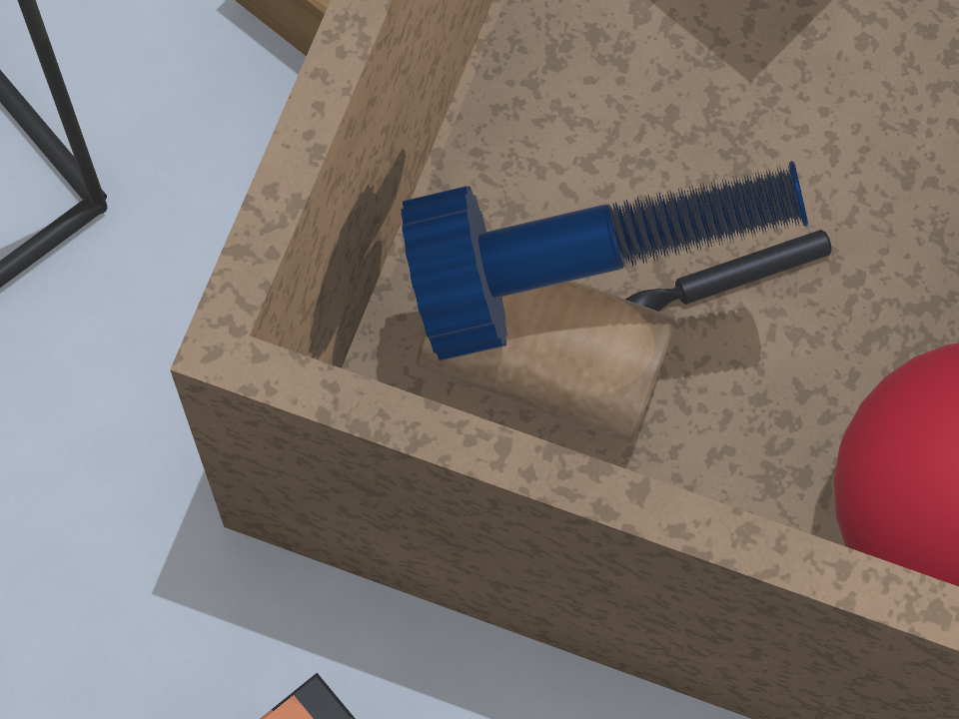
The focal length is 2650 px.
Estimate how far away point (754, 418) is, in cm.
66.7
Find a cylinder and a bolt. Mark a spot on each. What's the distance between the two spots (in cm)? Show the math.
Cylinder: at (569, 358), depth ≈ 63.4 cm
Bolt: at (561, 248), depth ≈ 60.5 cm
Gap across the image ≈ 2.5 cm
Depth gap = 63.4 - 60.5 = 2.9 cm
Total distance = √(gap across the image² + depth gap²) = √(2.5² + 2.9²) = 3.8 cm
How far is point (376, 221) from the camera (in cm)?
64.8
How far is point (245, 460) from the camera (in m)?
0.594
